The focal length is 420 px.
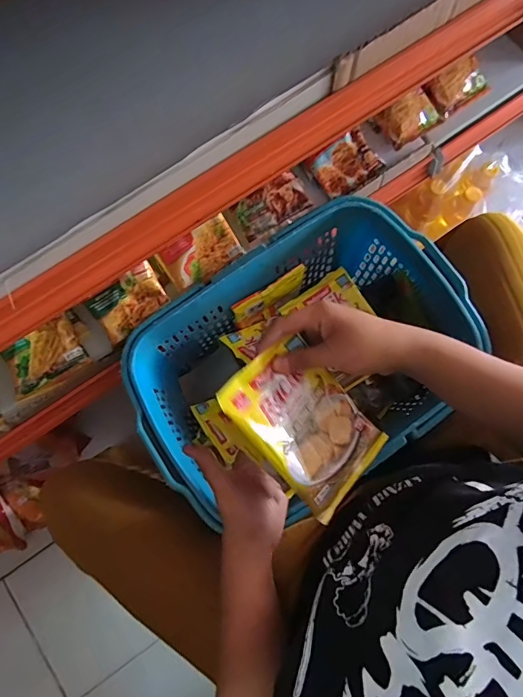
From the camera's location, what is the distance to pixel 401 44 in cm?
31.6

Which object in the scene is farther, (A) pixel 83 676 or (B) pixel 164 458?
(A) pixel 83 676

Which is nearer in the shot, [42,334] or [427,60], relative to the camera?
[427,60]

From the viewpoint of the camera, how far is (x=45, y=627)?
94.0 cm

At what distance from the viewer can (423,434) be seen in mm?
461

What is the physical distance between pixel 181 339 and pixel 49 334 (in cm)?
16.0

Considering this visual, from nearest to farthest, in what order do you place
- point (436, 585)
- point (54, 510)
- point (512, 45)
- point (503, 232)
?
point (436, 585), point (54, 510), point (503, 232), point (512, 45)

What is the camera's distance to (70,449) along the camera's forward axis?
856 mm

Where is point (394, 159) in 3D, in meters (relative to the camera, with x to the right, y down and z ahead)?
(0.182, -0.259, 0.579)

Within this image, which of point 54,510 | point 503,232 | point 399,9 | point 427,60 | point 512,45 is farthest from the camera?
point 512,45

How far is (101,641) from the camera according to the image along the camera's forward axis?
38.80 inches

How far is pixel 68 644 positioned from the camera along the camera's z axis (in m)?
0.953

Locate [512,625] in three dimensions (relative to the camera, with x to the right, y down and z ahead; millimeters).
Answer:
(113, 125, 191)

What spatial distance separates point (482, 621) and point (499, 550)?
40 millimetres

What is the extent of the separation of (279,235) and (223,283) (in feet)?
0.303

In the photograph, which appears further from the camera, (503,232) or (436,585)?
(503,232)

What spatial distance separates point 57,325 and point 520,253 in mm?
571

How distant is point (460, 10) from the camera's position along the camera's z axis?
321 millimetres

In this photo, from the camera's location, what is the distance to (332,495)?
1.175ft

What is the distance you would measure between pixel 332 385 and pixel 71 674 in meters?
0.995

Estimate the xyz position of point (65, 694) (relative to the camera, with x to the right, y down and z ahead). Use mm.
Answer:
(-421, 741, 908)

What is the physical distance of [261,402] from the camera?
35.2 centimetres

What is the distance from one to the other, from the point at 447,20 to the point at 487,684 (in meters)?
0.421
